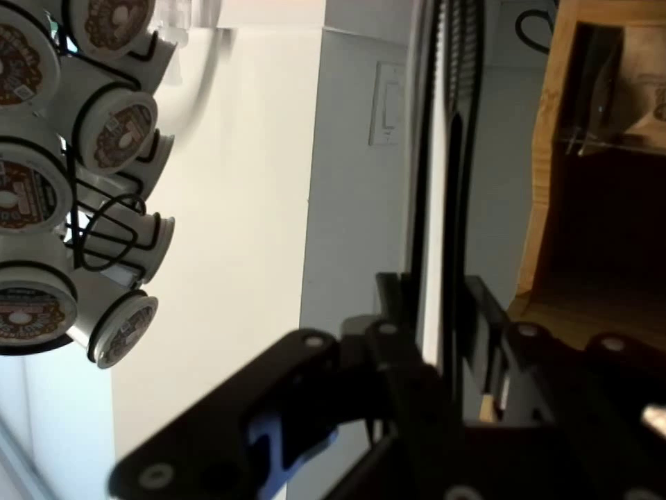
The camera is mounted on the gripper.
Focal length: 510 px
what is distance of pixel 640,335 to the camera
[1] 13.3 centimeters
[2] 77.9 centimeters
[3] 24.0 centimeters
[4] 43.3 centimeters
Answer:
[3] 24.0 centimeters
Based on this photo, what's the distance between pixel 483,167 and pixel 50,259?
[1] 78.8 centimeters
[2] 39.0 centimeters
[3] 159.2 centimeters
Answer:
[1] 78.8 centimeters
What is the depth value of pixel 483,167?
[1] 321.8 centimeters
[2] 91.2 centimeters
[3] 171.3 centimeters
Answer:
[2] 91.2 centimeters
In this picture, how far from the camera is pixel 218,319?
[1] 25.2 centimeters
[2] 13.6 centimeters
[3] 46.5 centimeters
[4] 86.1 centimeters
Answer:
[4] 86.1 centimeters
From the camera's point of view, is pixel 50,259 or pixel 490,375 farther away?
[1] pixel 50,259
[2] pixel 490,375
Answer:
[1] pixel 50,259
Which lies at the greater depth: pixel 371,238 or pixel 306,173?
[1] pixel 306,173
[2] pixel 371,238
Answer:
[2] pixel 371,238
From pixel 371,238, how far is pixel 490,375?
[1] 127.4 centimeters
[2] 234.9 centimeters
[3] 37.4 centimeters
[4] 69.1 centimeters
Answer:
[4] 69.1 centimeters
Straight-line distance, pixel 640,335 to pixel 306,173?
[1] 47.7 centimeters
[2] 19.9 centimeters
[3] 30.8 centimeters
[4] 73.8 centimeters
Answer:
[1] 47.7 centimeters
